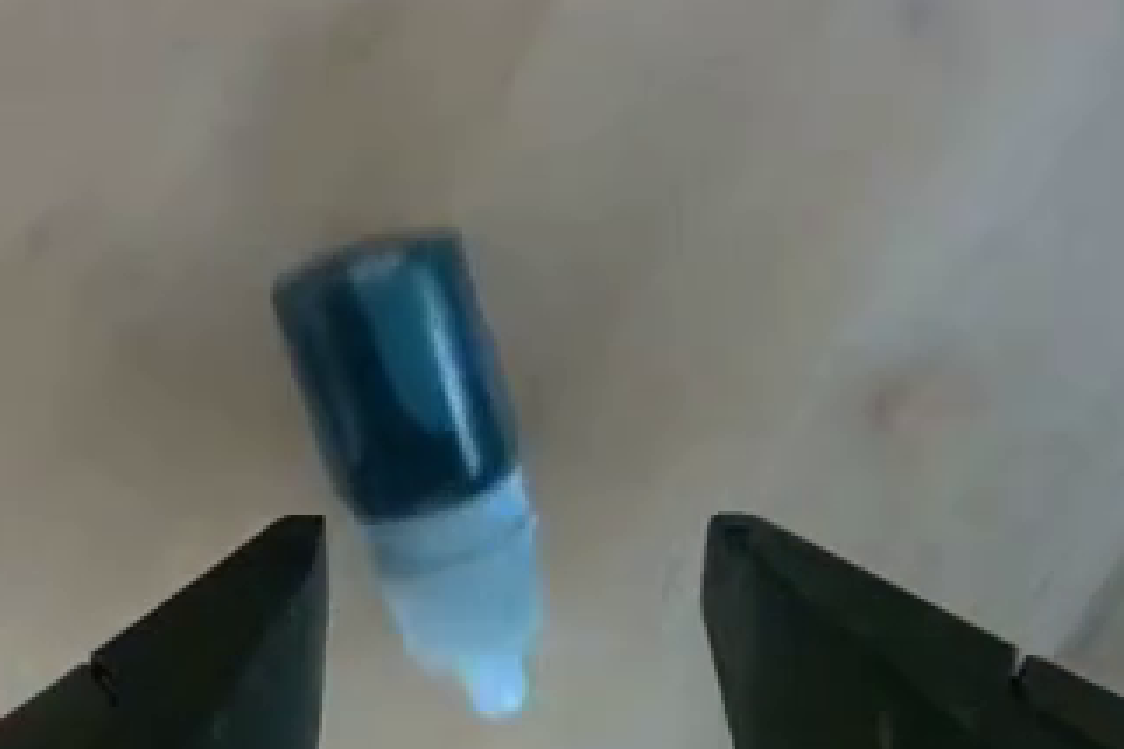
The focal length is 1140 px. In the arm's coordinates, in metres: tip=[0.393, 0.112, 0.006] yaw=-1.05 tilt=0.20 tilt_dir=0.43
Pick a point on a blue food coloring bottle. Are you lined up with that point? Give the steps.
Blue food coloring bottle: pixel (411, 425)
Where the gripper would land: (534, 553)
Gap right in the picture ~ -0.013 m
Gap up in the picture ~ 0.014 m
Picture right, in the arm's axes = (cos(yaw), sin(yaw)) = (cos(-1.05), sin(-1.05)) = (0.498, -0.867)
Picture up, in the arm's axes = (-sin(yaw), cos(yaw)) = (0.867, 0.498)
Move = gap right * picture right + gap up * picture up = -0.013 * (0.498, -0.867) + 0.014 * (0.867, 0.498) = (0.006, 0.018) m
Goal = tip + move = (0.393, 0.112) + (0.006, 0.018) = (0.399, 0.130) m
Distance to move = sqrt(0.006**2 + 0.018**2) = 0.019 m
Lined up (within 0.02 m)? 0.019 < 0.02, so yes
